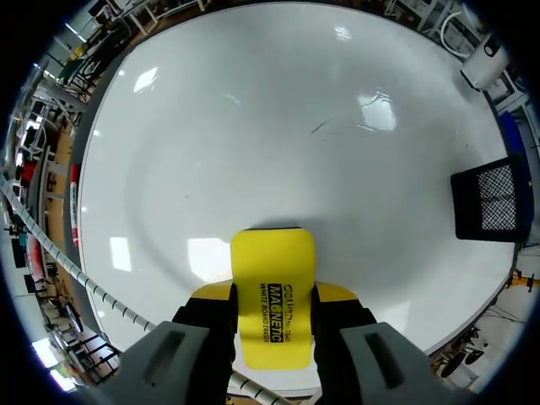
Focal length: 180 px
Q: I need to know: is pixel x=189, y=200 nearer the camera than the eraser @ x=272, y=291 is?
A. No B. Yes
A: A
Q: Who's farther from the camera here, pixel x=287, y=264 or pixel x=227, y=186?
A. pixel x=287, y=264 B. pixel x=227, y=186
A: B
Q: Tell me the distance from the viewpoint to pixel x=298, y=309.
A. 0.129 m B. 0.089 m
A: B
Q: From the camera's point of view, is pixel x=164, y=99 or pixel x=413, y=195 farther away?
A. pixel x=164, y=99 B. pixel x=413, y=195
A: A
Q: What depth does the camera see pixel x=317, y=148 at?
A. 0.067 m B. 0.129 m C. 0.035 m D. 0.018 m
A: B
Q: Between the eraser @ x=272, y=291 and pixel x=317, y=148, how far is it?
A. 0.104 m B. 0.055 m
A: A
